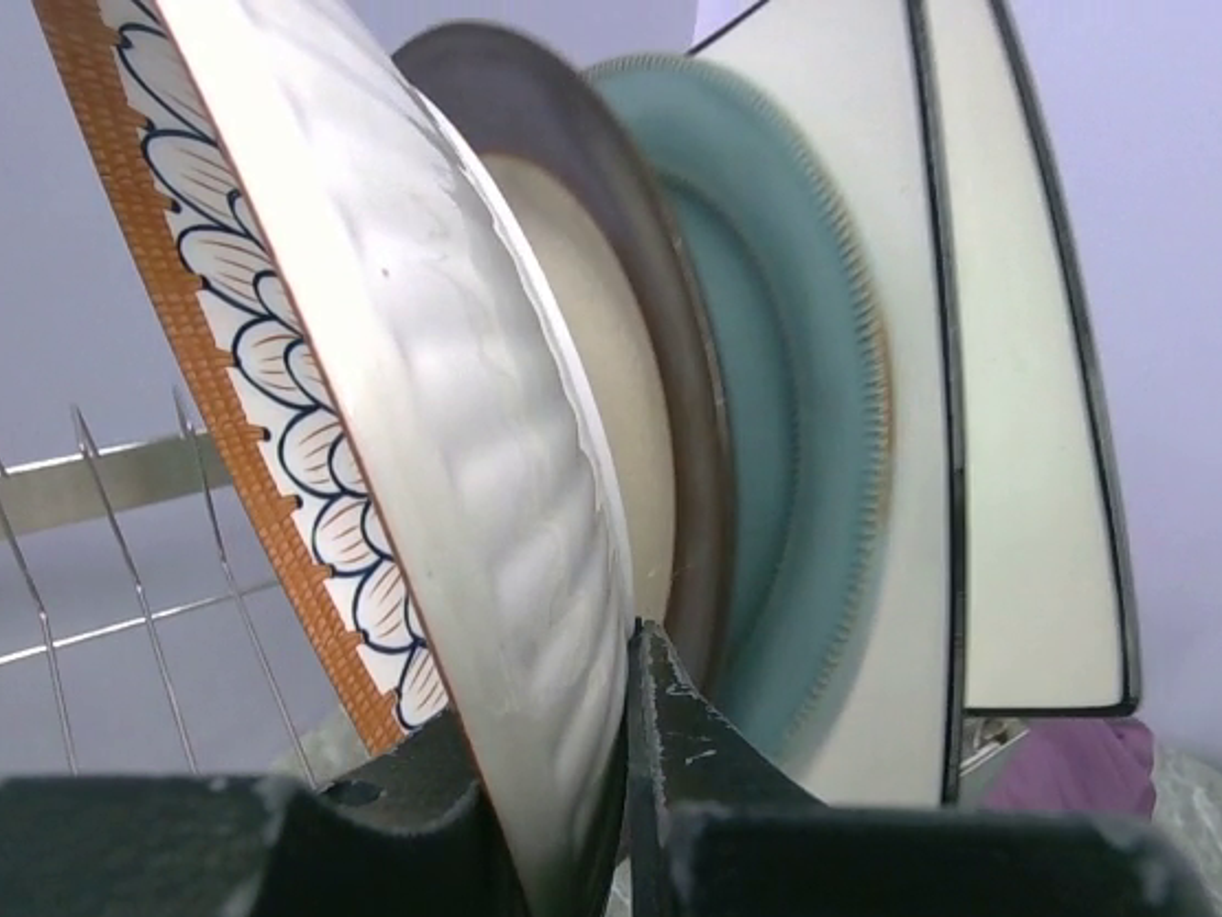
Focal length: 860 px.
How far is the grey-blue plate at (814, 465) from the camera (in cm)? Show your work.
True size ≈ 16.1 cm
Edges: (707, 61), (836, 706)
Size in the image = √((836 - 707)² + (706 - 61)²) = 658 px
Distance from the camera = focal length · true size / size in the image = 860 · 16.1 / 658 = 21.0 cm
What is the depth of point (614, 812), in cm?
11.1
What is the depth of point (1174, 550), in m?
0.70
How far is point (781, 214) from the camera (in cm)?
19.6
